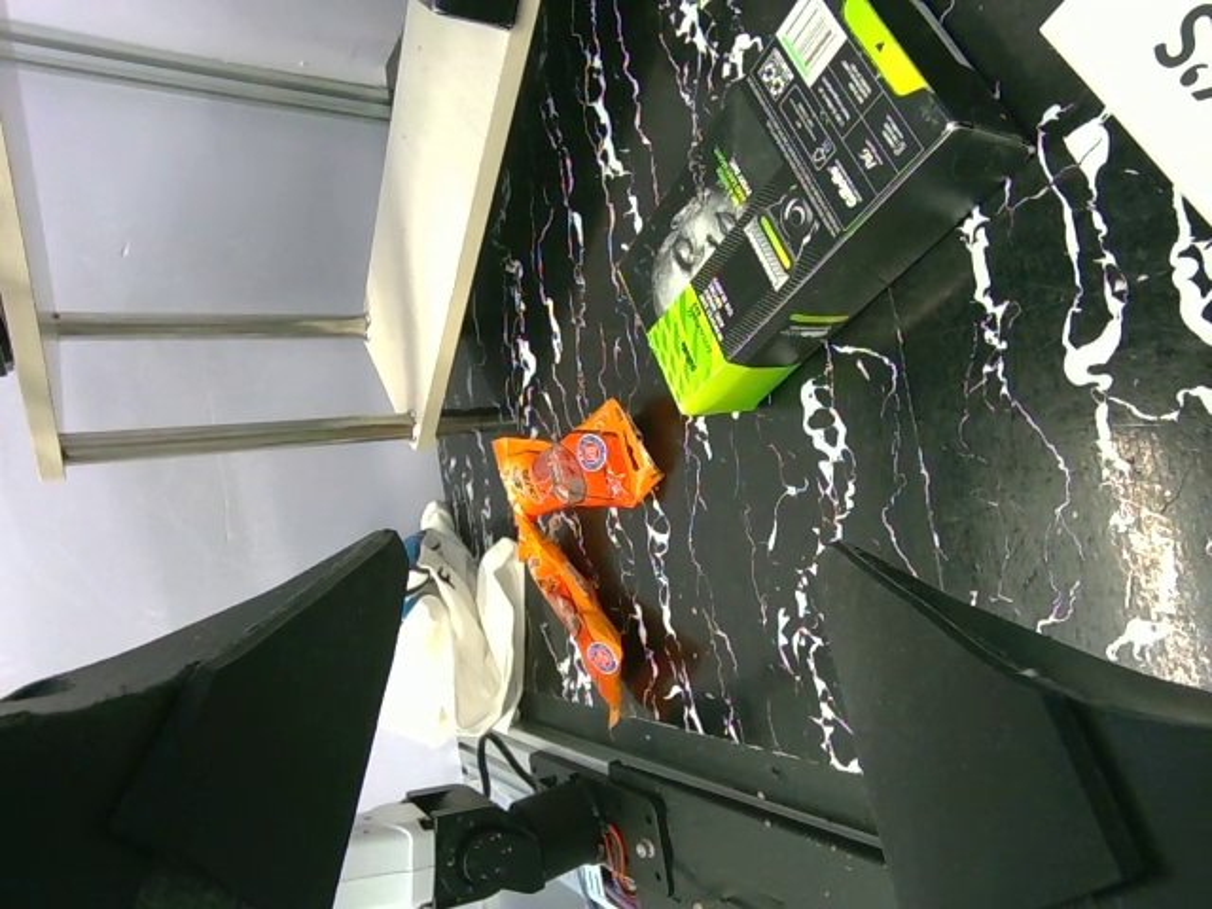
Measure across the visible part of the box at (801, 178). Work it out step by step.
Physical size: about 18.2 cm
Edge pixels: (644, 320), (952, 43)
Apparent size = sqrt((952 - 644)^2 + (320 - 43)^2) = 414 px
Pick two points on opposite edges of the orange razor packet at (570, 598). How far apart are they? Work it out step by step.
Physical size: about 15.5 cm
Edge pixels: (528, 519), (622, 694)
Apparent size = sqrt((622 - 528)^2 + (694 - 519)^2) = 199 px
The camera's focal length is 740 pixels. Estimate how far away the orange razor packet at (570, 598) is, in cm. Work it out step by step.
Distance = focal length * physical size / apparent size = 740 * 15.5 / 199 = 57.6 cm
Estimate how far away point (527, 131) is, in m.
0.59
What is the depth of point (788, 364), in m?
0.37
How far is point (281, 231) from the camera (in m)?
0.82
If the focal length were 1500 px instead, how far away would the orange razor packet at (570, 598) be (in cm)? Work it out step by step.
Distance = focal length * physical size / apparent size = 1500 * 15.5 / 199 = 116.8 cm
